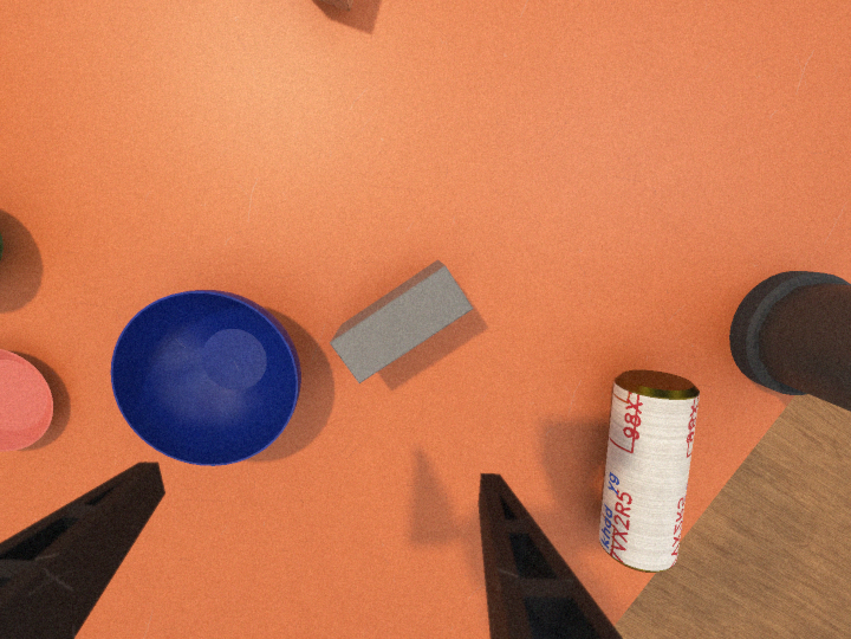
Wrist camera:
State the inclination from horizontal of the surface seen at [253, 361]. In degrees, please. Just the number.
0
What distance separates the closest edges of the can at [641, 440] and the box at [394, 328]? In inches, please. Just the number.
4.8
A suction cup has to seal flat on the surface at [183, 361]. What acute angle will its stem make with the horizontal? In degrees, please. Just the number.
55
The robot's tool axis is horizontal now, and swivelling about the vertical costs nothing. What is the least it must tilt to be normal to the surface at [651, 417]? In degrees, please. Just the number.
59
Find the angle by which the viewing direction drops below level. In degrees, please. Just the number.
79
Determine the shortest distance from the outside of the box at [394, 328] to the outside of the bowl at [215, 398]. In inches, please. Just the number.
1.0
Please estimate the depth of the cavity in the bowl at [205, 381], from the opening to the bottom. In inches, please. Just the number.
1.9
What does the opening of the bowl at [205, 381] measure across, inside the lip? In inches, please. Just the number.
4.3
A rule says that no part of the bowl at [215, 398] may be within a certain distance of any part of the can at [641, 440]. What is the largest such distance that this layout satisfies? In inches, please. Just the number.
8.4
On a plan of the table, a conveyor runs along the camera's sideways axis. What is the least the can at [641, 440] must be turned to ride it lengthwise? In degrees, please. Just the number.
89
